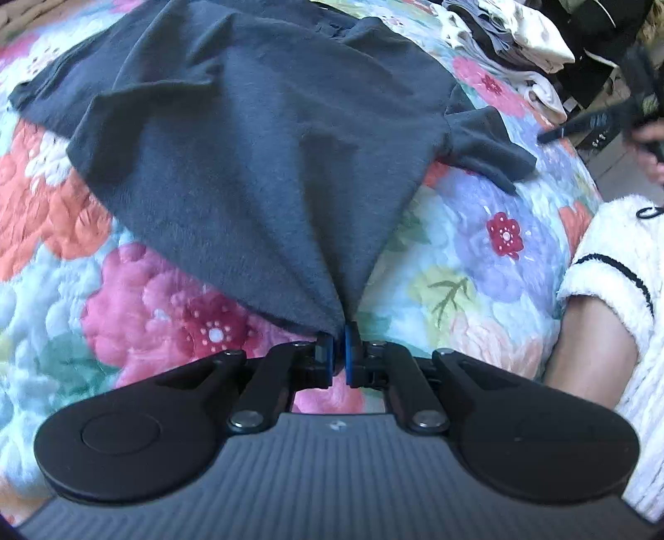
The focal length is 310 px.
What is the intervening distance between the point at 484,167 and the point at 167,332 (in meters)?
0.312

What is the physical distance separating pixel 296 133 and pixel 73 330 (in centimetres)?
18.7

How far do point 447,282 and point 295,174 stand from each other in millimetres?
130

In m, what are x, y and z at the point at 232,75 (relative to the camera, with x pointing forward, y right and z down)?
(0.218, -0.087, -0.152)

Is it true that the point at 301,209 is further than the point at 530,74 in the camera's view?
No

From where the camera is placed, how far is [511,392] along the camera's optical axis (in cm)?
6.5

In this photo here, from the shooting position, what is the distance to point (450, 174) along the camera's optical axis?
276mm

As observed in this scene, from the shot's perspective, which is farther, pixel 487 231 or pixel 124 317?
pixel 487 231

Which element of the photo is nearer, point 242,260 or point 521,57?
point 242,260

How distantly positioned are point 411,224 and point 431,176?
6.8cm

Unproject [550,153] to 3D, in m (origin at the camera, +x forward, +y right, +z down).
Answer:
(0.408, 0.362, -0.174)

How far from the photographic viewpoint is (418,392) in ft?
0.228

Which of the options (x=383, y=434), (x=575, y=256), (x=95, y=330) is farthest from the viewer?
(x=575, y=256)

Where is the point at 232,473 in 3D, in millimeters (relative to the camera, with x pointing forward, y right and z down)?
(44, -19, 40)

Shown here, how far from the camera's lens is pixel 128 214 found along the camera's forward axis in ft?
0.481

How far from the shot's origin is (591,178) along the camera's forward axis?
0.449 metres

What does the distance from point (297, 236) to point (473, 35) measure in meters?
0.593

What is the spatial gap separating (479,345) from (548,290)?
13.0cm

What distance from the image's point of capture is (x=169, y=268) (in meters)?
0.154

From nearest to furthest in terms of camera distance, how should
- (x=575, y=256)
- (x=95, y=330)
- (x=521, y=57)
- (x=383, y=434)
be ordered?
1. (x=383, y=434)
2. (x=95, y=330)
3. (x=575, y=256)
4. (x=521, y=57)

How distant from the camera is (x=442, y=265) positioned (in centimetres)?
22.0

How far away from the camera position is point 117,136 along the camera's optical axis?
145 millimetres

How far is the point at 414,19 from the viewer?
0.526 metres
